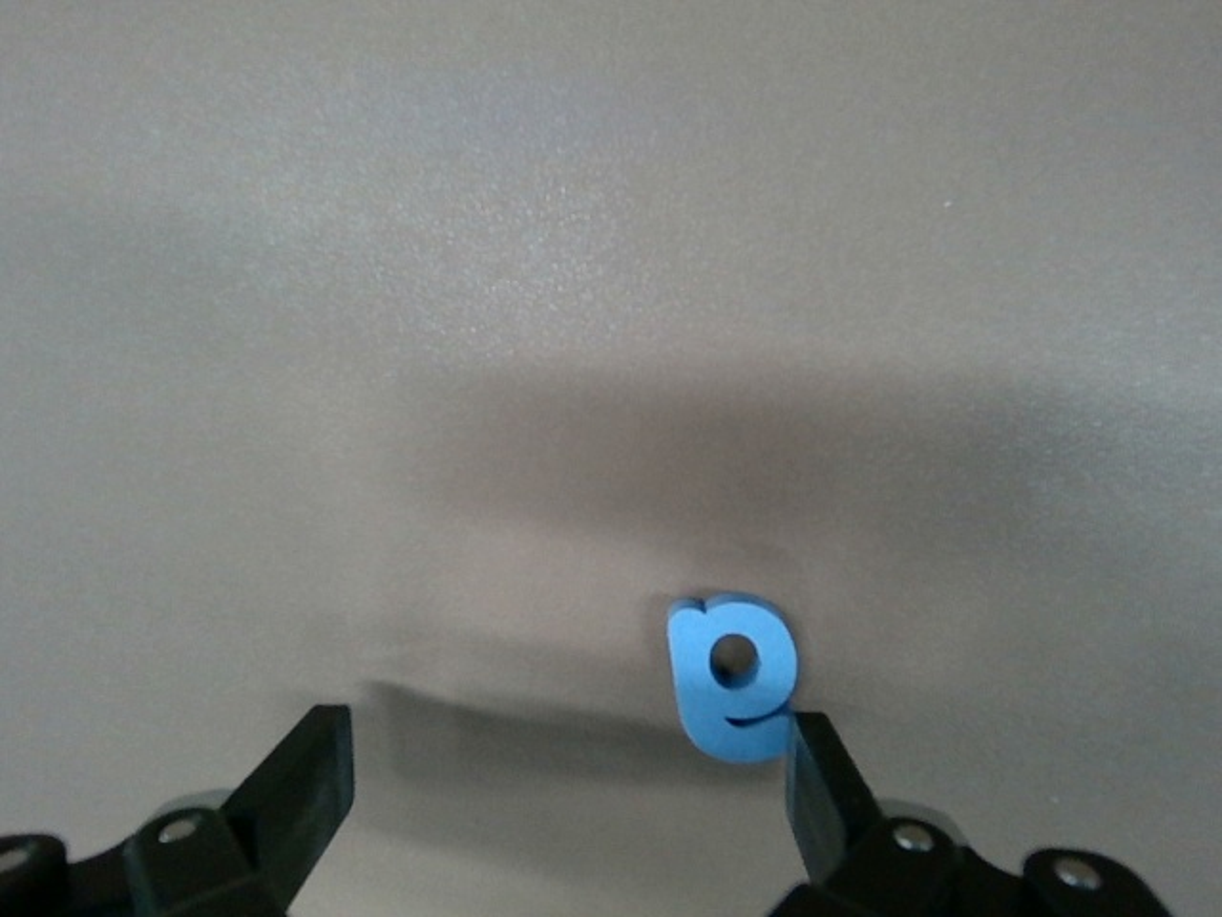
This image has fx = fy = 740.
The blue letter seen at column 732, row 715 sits 0.145 m from the camera.
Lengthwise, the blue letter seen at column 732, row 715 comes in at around 0.034 m.
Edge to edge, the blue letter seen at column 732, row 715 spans 0.023 m.
